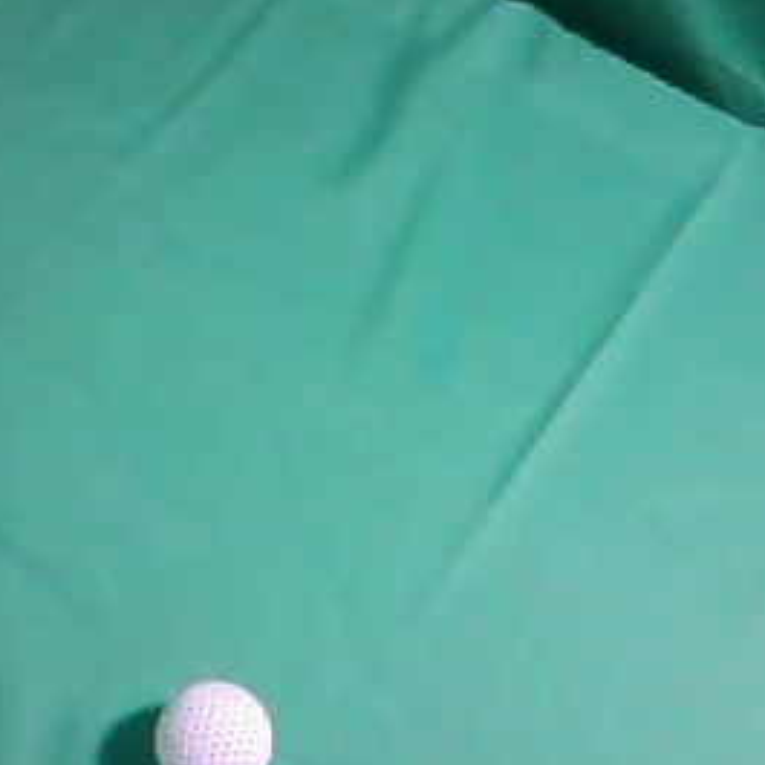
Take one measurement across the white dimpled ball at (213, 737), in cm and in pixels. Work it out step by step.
True span ~ 4.0 cm
Opposite edges: (155, 752), (270, 723)
Span in the image = sqrt((270 - 155)**2 + (752 - 723)**2) = 119 px
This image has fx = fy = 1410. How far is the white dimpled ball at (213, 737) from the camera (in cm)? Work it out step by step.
Distance = focal length * true span / span in the image = 1410 * 4.0 / 119 = 47.4 cm
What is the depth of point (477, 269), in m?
0.61
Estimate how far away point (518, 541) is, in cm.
55.5
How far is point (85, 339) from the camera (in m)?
0.60
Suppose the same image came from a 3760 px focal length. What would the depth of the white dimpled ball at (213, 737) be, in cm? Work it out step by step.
Distance = focal length * true span / span in the image = 3760 * 4.0 / 119 = 126.4 cm
